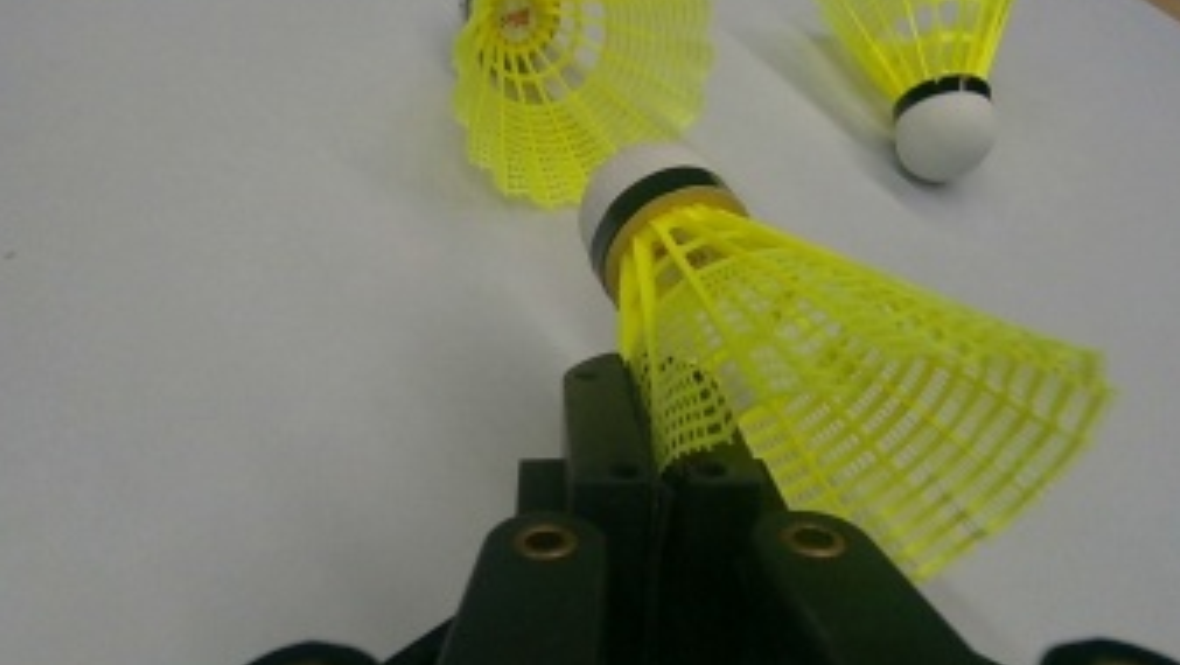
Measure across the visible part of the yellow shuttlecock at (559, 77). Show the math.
Physical size: about 6.0 cm
Opposite edges: (460, 77), (705, 77)
Size in pixels = 705 - 460 = 245 px
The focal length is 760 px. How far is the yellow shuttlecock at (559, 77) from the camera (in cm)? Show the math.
Depth = focal length * physical size / size in pixels = 760 * 6.0 / 245 = 18.6 cm
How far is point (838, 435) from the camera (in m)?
0.109
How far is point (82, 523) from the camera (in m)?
0.129
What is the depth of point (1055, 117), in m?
0.269
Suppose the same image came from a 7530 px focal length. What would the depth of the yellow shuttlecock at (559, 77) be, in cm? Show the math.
Depth = focal length * physical size / size in pixels = 7530 * 6.0 / 245 = 184.4 cm
